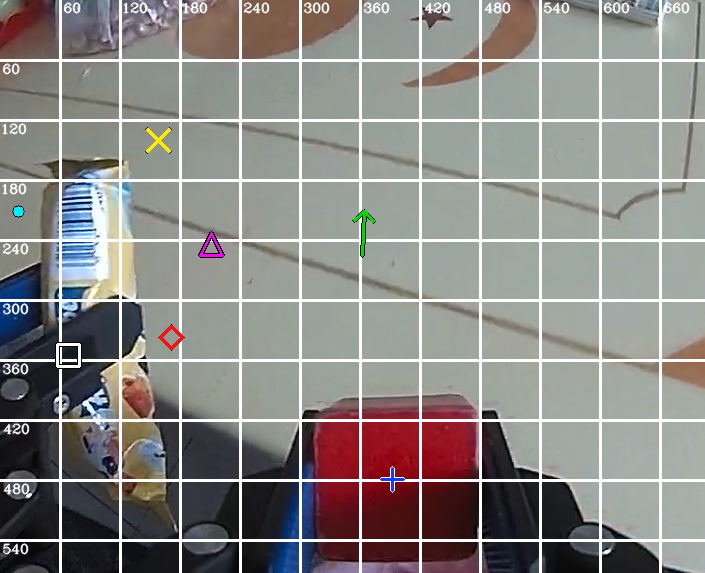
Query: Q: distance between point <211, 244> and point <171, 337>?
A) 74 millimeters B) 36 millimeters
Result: A
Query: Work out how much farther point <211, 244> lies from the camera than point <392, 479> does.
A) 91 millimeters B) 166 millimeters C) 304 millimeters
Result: C
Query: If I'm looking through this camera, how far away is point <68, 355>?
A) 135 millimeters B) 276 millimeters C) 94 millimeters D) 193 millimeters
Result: A
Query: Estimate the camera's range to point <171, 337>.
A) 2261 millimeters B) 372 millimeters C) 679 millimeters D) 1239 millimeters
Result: B
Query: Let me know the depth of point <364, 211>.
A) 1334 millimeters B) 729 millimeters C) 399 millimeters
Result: C
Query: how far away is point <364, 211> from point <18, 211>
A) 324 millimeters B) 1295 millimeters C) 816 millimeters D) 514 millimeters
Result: A
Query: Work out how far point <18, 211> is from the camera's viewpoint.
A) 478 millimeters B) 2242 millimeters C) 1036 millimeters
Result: A
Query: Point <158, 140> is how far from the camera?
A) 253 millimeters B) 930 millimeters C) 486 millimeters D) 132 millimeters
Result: C
